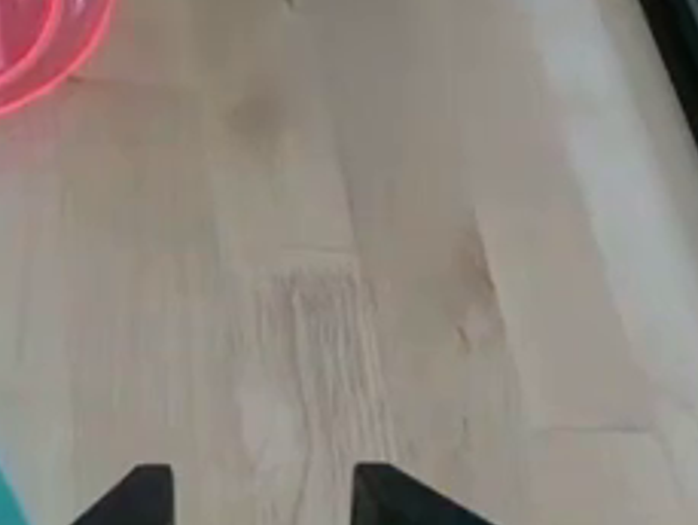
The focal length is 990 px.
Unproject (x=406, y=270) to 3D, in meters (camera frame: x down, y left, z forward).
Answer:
(0.003, -0.017, 0.321)

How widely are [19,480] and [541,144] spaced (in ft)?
0.755

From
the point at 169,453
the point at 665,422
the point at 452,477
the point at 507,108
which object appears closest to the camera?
the point at 169,453

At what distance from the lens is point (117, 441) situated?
0.247 meters

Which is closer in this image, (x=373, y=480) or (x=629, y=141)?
(x=373, y=480)

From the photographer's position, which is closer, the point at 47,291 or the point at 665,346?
the point at 47,291

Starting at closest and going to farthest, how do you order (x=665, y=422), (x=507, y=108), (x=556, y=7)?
1. (x=665, y=422)
2. (x=507, y=108)
3. (x=556, y=7)

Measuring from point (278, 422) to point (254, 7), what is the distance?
155mm

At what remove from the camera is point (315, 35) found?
358mm

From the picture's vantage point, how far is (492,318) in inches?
12.84

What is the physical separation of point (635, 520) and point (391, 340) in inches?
3.53

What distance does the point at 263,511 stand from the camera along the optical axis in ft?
0.840

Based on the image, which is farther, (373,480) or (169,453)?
(169,453)

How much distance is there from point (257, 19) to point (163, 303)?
123 millimetres

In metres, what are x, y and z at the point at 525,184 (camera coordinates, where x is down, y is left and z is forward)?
(-0.026, -0.059, 0.365)

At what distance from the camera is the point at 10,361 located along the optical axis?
24.5 cm

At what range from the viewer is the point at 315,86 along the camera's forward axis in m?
0.344

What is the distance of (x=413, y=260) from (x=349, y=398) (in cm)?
5.7

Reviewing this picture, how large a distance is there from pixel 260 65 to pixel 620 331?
14.8 cm

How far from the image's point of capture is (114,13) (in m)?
0.321

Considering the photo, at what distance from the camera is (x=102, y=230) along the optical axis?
278mm

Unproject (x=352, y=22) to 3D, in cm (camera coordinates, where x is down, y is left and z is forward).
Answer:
(-8.6, 0.1, 37.0)

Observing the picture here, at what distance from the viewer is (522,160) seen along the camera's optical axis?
371 mm
